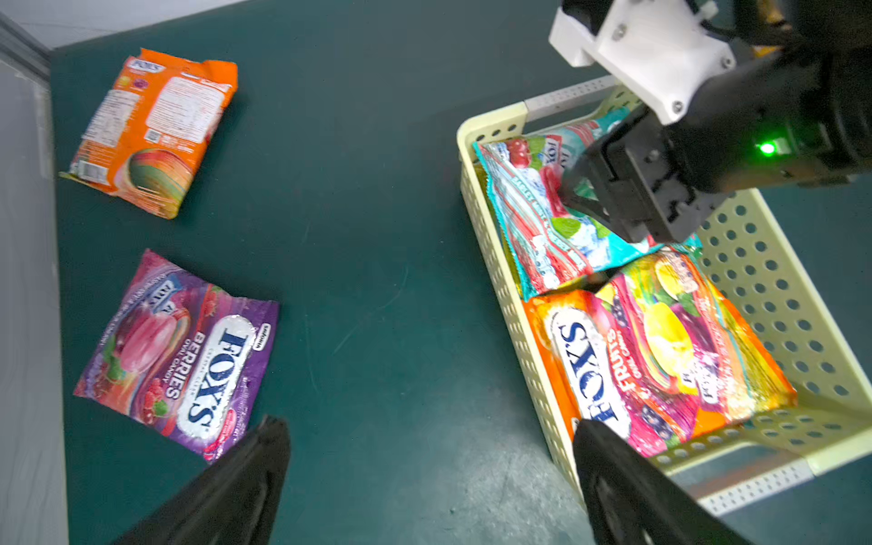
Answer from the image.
finger-to-purple candy bag at (177,366) gap:
11 inches
the basket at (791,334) left/right from fingers:
Right 11 inches
end effector to the basket axial:
5 inches
gripper approach offset of the orange bag at (146,137):
11 inches
TCP correction for the orange bag at (146,137):
Left 12 inches, up 2 inches
